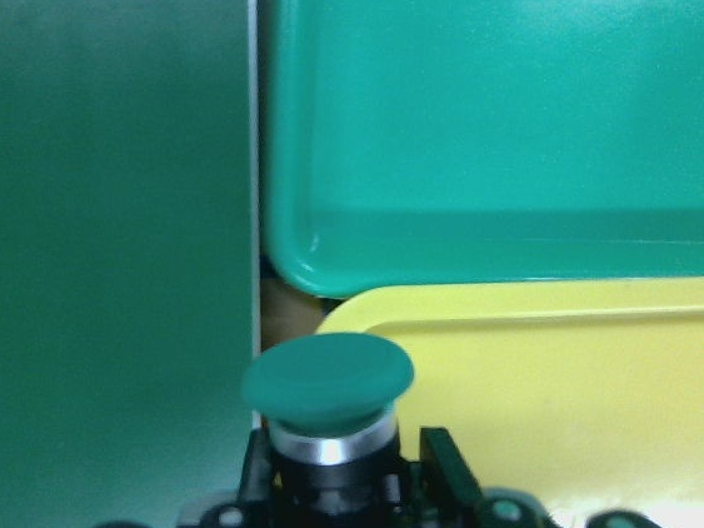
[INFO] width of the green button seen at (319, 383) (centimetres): 4.1
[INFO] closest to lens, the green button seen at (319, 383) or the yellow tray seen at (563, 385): green button
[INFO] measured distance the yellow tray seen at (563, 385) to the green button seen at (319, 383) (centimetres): 19.0
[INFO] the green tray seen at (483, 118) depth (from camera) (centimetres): 25.1
